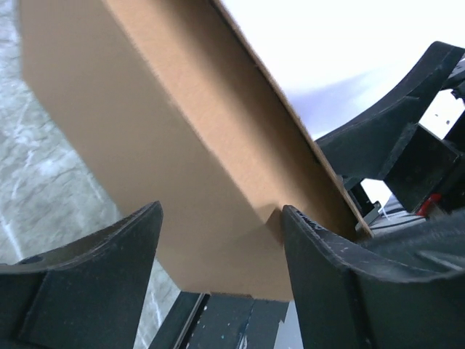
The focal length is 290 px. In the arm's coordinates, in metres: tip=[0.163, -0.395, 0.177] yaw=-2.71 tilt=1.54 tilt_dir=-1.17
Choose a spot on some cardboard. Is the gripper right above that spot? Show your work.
Cardboard: at (176, 120)
Where the gripper would land: (220, 210)
Error right in the image ≈ -0.039 m
Error up in the image ≈ 0.031 m
Image right, in the arm's axes = (cos(yaw), sin(yaw)) = (cos(-2.71), sin(-2.71)) = (-0.908, -0.418)
Image up, in the arm's axes = (-sin(yaw), cos(yaw)) = (0.418, -0.908)
Move = error right * image right + error up * image up = -0.039 * (-0.908, -0.418) + 0.031 * (0.418, -0.908) = (0.048, -0.012) m
Target = tip + move = (0.163, -0.395) + (0.048, -0.012) = (0.211, -0.407) m
Length of the move = sqrt(0.048^2 + (-0.012)^2) = 0.049 m
Lined up (within 0.02 m)? 0.049 >= 0.02, so no
